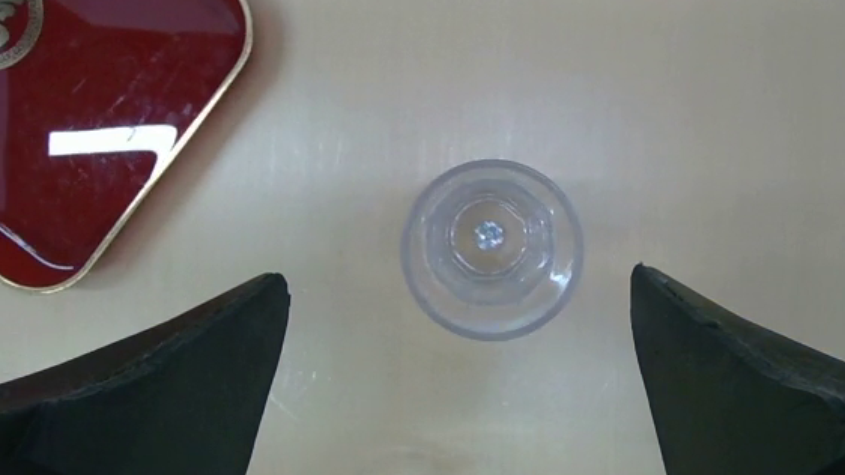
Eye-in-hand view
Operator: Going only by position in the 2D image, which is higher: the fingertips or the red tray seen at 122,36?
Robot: the red tray seen at 122,36
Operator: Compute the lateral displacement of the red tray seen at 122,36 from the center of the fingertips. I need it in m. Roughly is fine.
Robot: 0.16 to the left
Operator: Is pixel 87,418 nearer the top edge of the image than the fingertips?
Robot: no
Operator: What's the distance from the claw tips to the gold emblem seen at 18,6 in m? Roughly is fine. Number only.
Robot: 0.27
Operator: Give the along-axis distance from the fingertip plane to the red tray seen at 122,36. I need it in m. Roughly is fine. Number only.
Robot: 0.15
